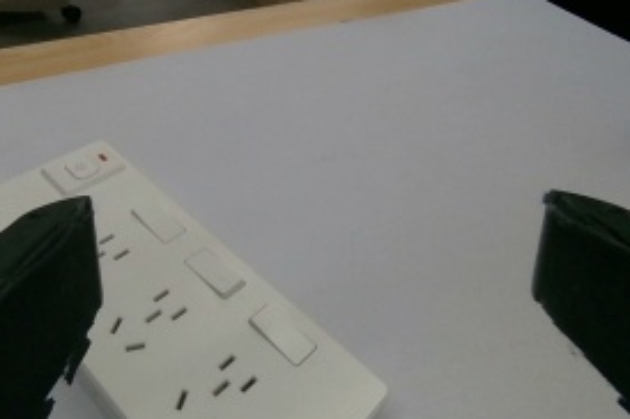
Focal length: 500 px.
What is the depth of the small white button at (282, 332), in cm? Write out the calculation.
Real size ≈ 2.9 cm
Edge pixels: (260, 310), (307, 357)
Apparent size = √((307 - 260)² + (357 - 310)²) = 66 px
Distance = focal length × real size / apparent size = 500 × 2.9 / 66 = 22.0 cm
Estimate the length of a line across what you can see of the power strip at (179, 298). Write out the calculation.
Real size ≈ 8.7 cm
Edge pixels: (97, 394), (225, 246)
Apparent size = √((225 - 97)² + (394 - 246)²) = 196 px
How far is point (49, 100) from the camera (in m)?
0.36
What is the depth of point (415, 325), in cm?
25.5
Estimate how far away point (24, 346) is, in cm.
6.8
